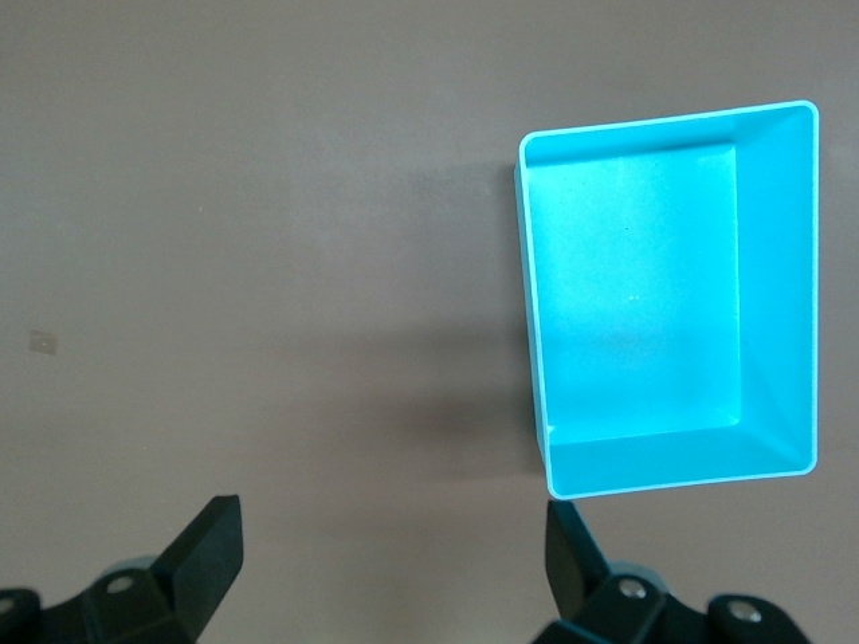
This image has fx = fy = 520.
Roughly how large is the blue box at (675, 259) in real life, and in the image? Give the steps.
Real span ≈ 31.7 cm
Opposite edges: (664, 118), (695, 483)
Apparent span = √((695 − 664)² + (483 − 118)²) = 366 px
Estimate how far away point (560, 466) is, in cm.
51.5
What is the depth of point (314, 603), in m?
0.592
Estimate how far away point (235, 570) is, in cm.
14.3
